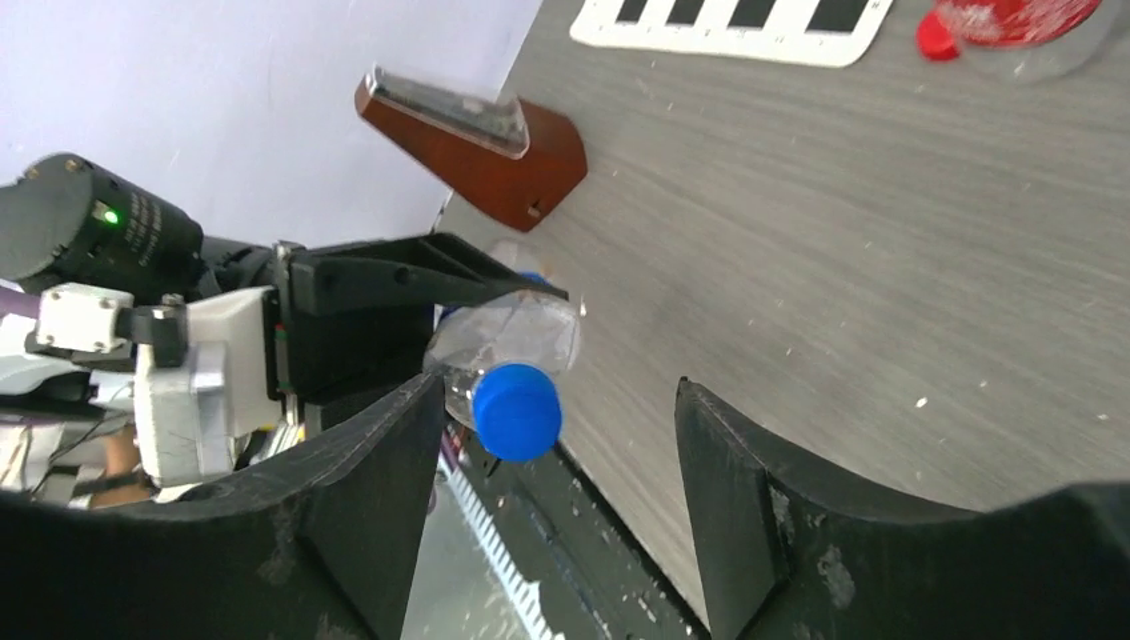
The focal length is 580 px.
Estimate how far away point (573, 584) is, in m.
0.45
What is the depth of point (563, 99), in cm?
60.0
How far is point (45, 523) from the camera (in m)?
0.04
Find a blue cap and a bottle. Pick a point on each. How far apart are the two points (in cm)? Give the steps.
Blue cap: pixel (516, 403), depth ≈ 18.8 cm
Bottle: pixel (504, 347), depth ≈ 24.9 cm
Offset across the image ≈ 1.9 cm
Depth offset = 24.9 - 18.8 = 6.1 cm
Distance = √(offset across the image² + depth offset²) = √(1.9² + 6.1²) = 6.4 cm
